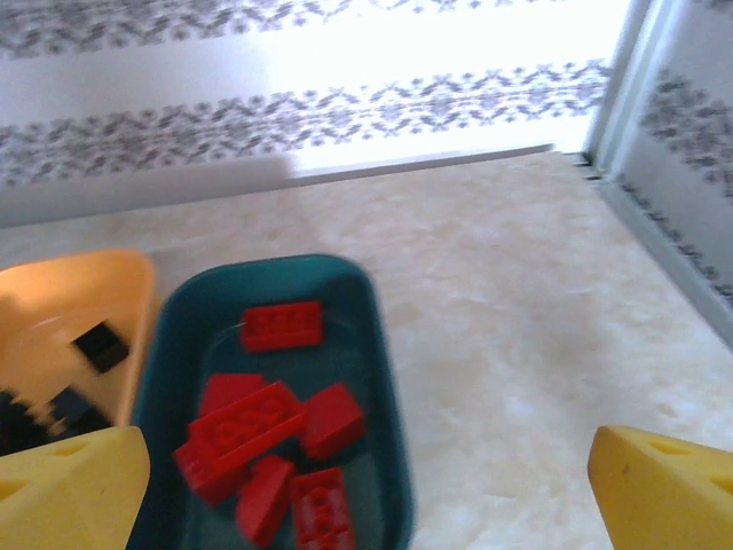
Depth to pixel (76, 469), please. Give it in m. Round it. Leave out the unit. 0.07
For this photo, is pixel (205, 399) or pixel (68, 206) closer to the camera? pixel (205, 399)
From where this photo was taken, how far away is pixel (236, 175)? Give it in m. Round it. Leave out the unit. 0.55
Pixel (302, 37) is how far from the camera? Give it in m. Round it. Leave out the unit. 0.46
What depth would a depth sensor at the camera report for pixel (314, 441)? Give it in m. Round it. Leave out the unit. 0.30
